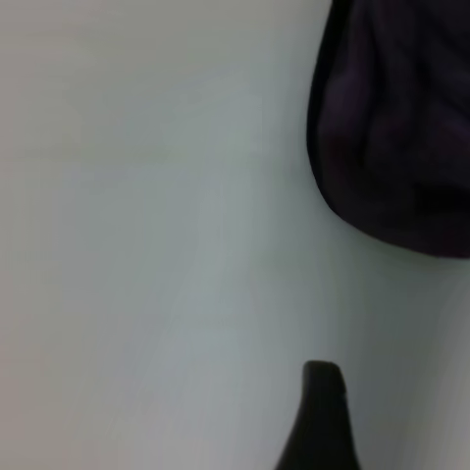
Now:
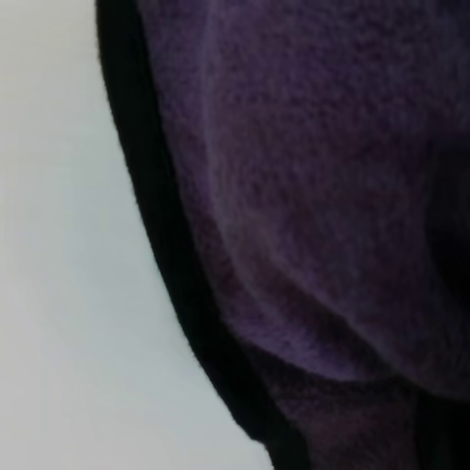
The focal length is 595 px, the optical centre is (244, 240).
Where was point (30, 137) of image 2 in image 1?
out of view
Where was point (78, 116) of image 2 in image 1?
out of view
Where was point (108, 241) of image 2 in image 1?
out of view
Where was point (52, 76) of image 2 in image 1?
out of view
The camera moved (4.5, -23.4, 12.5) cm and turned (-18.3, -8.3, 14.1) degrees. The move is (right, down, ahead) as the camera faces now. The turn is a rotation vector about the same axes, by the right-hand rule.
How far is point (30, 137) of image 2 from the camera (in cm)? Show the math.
Match in image 1: out of view, so can't triangulate
Depth ≈ 11.0 cm
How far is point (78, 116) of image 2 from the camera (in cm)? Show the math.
Match in image 1: out of view, so can't triangulate
Depth ≈ 10.7 cm
